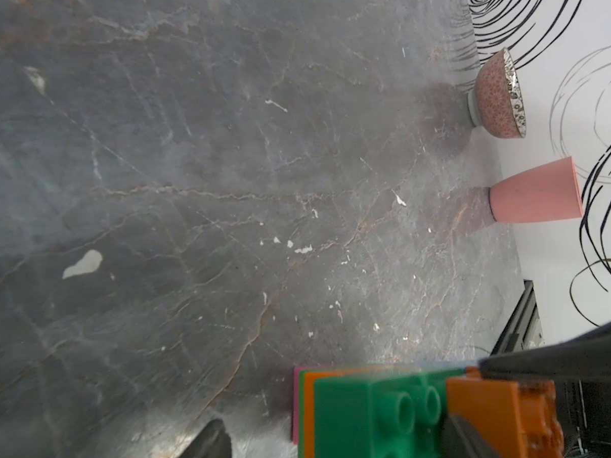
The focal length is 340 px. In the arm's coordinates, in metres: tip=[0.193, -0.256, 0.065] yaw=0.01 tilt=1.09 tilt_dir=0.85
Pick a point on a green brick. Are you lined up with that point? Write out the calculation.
Green brick: at (364, 455)
Going straight down, the gripper lands at: (333, 428)
Offset right in the image ≈ -0.005 m, after correcting for the viewing angle (in raw pixels, the point is right of the landing spot)
Offset up in the image ≈ -0.002 m
Image right, in the arm's axes = (cos(yaw), sin(yaw)) = (cos(0.01), sin(0.01)) = (1.000, 0.010)
Image up, in the arm's axes = (-sin(yaw), cos(yaw)) = (-0.010, 1.000)
Move = offset right × image right + offset up × image up = -0.005 × (1.000, 0.010) + (-0.002) × (-0.010, 1.000) = (-0.005, -0.002) m
Target = tip + move = (0.193, -0.256) + (-0.005, -0.002) = (0.188, -0.258) m
Length of the move = √((-0.005)² + (-0.002)²) = 0.005 m
Lined up (within 0.02 m)? 0.005 < 0.02, so yes
